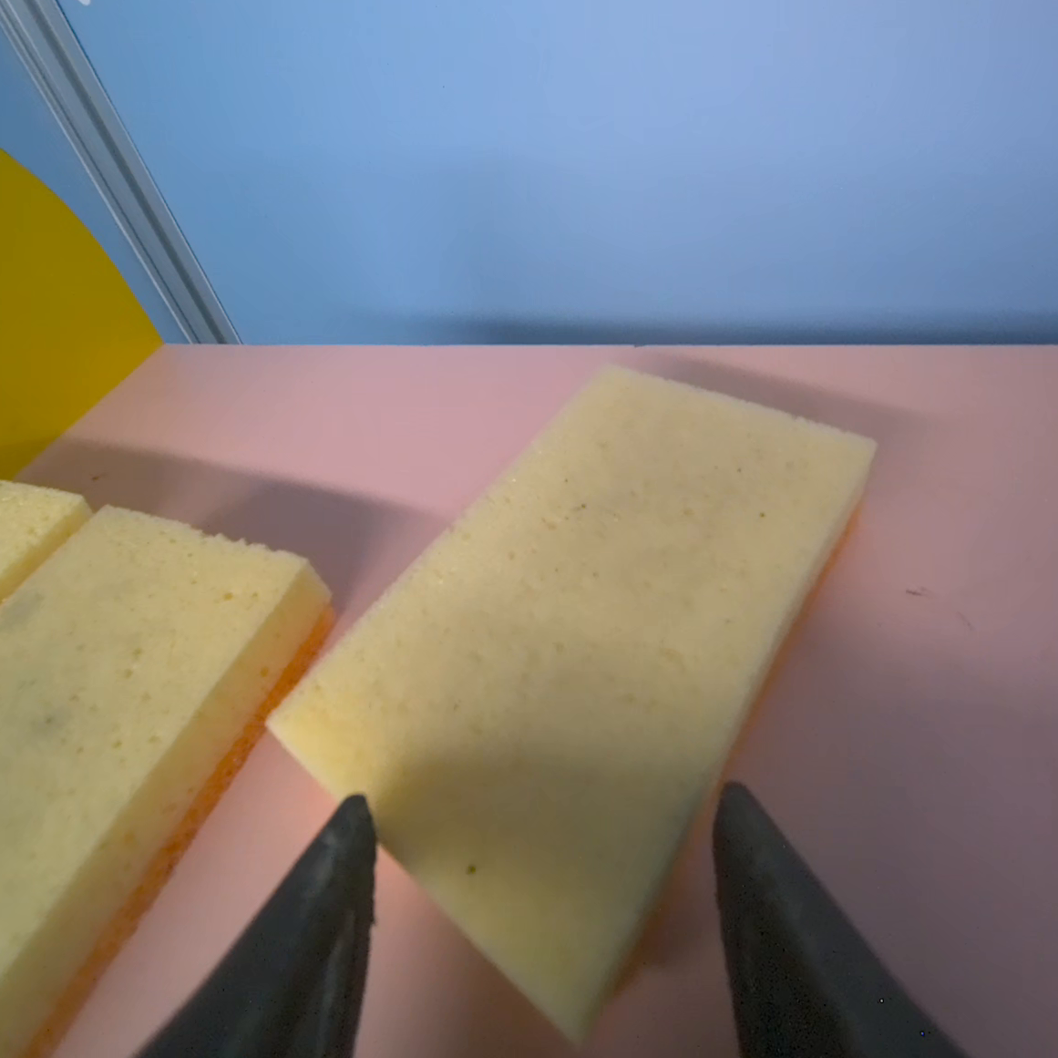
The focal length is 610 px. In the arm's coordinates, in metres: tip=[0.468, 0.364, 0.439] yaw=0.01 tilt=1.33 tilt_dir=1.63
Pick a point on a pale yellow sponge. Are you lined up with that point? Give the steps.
Pale yellow sponge: pixel (529, 704)
Spot straight below the gripper: (524, 825)
Offset right in the picture ≈ 0.001 m
Offset up in the picture ≈ 0.017 m
Picture right, in the arm's axes = (cos(yaw), sin(yaw)) = (cos(0.01), sin(0.01)) = (1.000, 0.010)
Picture up, in the arm's axes = (-sin(yaw), cos(yaw)) = (-0.010, 1.000)
Move = offset right × picture right + offset up × picture up = 0.001 × (1.000, 0.010) + 0.017 × (-0.010, 1.000) = (0.001, 0.017) m
New position = tip + move = (0.468, 0.364) + (0.001, 0.017) = (0.469, 0.381) m
Distance to move = √(0.001² + 0.017²) = 0.017 m
Lined up (within 0.02 m)? 0.017 < 0.02, so yes
